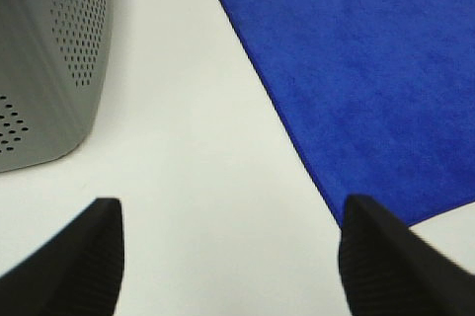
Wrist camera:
### How far sideways must you move the gripper to be aligned with the blue towel at pixel (395, 40)? (in meters) Count right as positive.
0.180

### How far does the arm still need to advance before the fingertips are even with the blue towel at pixel (395, 40)? (in meters)
0.401

